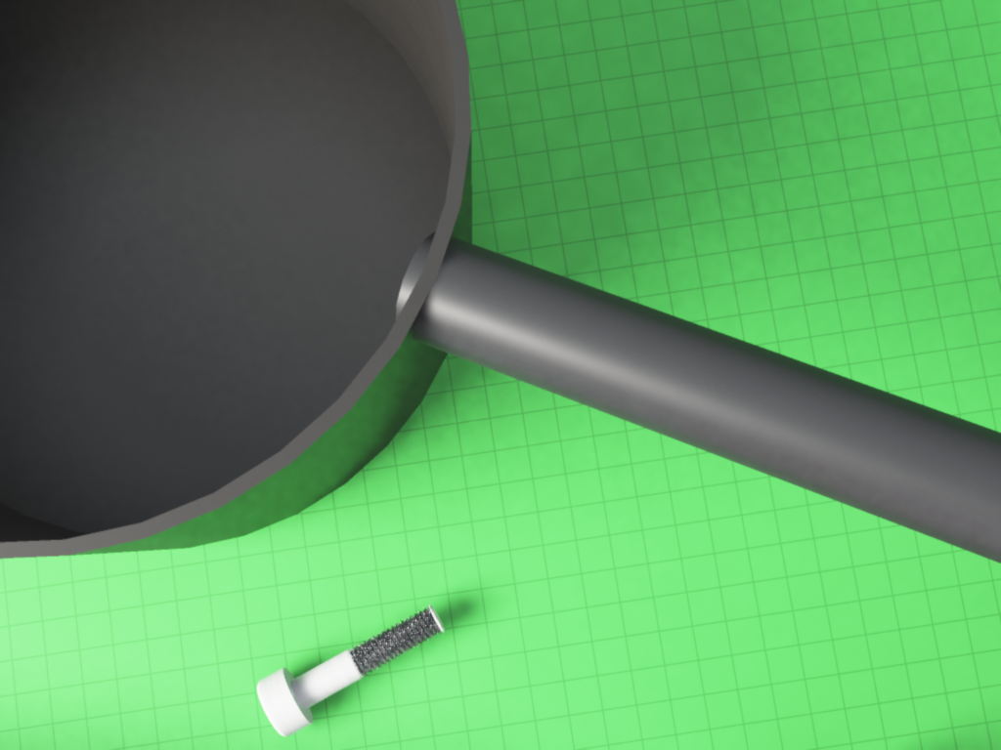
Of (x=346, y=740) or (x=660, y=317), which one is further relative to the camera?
(x=346, y=740)

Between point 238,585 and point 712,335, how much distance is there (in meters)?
0.15

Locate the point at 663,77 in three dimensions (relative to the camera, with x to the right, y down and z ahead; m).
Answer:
(0.043, -0.079, 0.353)

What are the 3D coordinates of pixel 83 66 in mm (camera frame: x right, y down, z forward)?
(-110, -82, 351)

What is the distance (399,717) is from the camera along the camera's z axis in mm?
330

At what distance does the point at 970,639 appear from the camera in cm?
33.2

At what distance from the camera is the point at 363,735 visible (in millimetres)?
330

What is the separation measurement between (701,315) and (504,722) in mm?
115

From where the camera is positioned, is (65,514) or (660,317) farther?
(65,514)

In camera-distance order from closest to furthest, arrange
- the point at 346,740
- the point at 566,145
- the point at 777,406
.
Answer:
the point at 777,406
the point at 346,740
the point at 566,145

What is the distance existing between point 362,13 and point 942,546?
0.20m

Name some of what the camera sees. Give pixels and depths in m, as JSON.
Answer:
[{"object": "bolt", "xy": [339, 672], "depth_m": 0.321}]

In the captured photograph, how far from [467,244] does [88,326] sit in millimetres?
132

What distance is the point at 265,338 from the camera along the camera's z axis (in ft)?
1.12

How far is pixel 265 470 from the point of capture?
24.4 centimetres

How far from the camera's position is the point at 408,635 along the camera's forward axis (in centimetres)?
32.3

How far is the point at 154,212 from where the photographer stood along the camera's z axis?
1.132 ft

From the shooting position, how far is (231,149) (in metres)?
0.35
